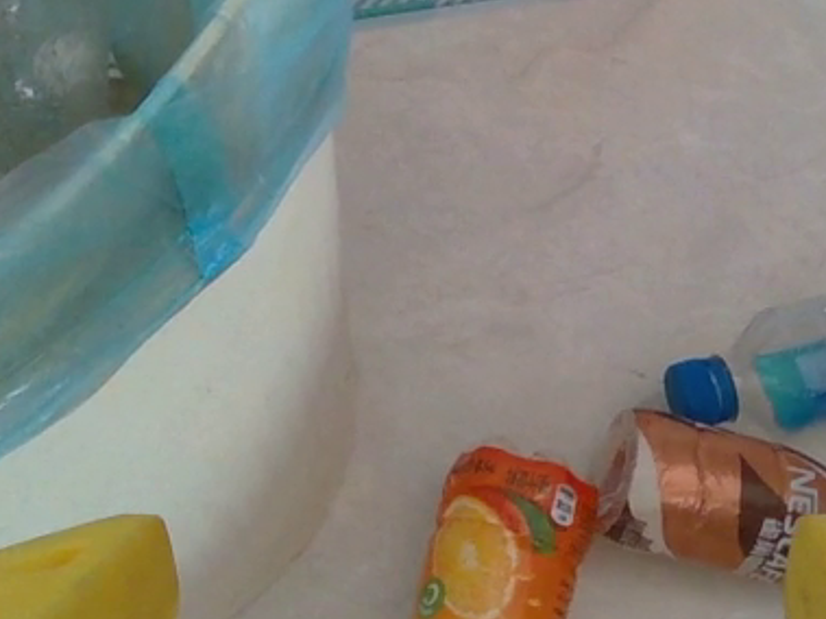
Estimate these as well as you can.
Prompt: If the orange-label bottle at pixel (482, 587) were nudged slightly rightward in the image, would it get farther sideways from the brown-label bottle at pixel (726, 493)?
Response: no

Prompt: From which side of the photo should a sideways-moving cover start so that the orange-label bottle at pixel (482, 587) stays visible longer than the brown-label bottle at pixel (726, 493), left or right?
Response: right

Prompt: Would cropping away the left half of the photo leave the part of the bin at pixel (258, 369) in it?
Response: no

